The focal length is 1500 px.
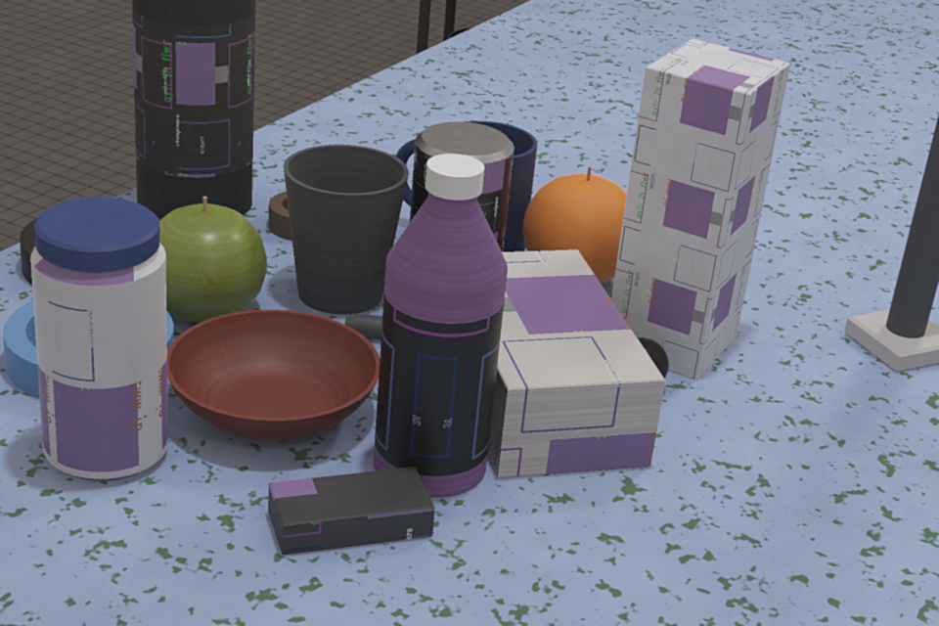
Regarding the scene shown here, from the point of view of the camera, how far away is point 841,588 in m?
0.80

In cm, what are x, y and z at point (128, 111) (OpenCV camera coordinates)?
(-74.9, -44.4, 328.6)

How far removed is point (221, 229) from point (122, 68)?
268.4 cm

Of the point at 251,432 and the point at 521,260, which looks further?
the point at 521,260

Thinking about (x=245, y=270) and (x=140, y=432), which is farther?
(x=245, y=270)

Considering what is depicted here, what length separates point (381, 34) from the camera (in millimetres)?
3885

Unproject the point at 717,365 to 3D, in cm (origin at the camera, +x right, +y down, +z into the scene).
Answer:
(16.6, 3.5, 100.2)

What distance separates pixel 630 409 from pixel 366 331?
206 mm

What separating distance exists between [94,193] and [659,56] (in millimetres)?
1638

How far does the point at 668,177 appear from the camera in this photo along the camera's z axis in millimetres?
934

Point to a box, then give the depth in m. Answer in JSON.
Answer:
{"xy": [696, 198], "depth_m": 0.930}

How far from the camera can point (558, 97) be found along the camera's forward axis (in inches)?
56.11

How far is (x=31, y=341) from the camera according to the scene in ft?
3.08

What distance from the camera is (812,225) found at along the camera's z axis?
1215mm

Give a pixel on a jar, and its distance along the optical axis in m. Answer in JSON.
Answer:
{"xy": [101, 336], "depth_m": 0.780}

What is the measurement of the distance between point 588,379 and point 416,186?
21.4cm

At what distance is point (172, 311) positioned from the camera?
97.1 cm

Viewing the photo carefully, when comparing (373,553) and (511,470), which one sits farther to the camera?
(511,470)

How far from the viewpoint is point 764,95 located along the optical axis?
91.4 centimetres
